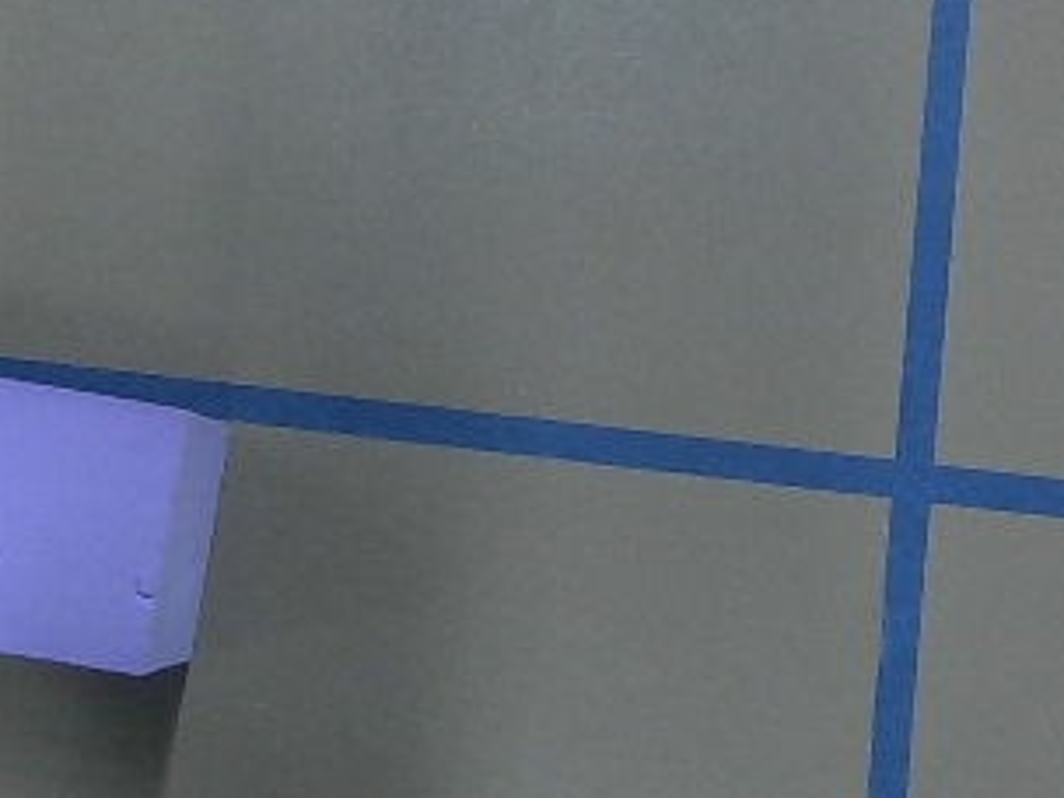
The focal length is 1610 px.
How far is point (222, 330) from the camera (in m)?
0.435
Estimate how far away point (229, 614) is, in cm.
42.4
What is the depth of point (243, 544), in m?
0.426
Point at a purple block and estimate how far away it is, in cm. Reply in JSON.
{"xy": [61, 505], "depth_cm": 36.8}
